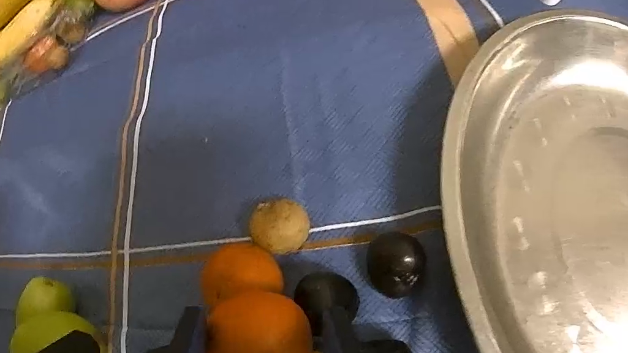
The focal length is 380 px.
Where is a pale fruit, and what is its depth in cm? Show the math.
Pixel: (280, 225)
Endpoints: (251, 211), (307, 239)
Size in the image = sqrt((307 - 251)^2 + (239 - 211)^2) = 63 px
Actual size ≈ 2.8 cm
Depth = focal length * actual size / size in the image = 380 * 2.8 / 63 = 16.9 cm
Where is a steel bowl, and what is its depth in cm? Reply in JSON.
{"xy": [465, 144], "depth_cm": 13.6}
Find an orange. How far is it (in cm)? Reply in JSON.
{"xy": [259, 340], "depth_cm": 11.3}
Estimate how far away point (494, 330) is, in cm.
10.9
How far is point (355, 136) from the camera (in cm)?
18.3
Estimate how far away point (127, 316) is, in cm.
19.4
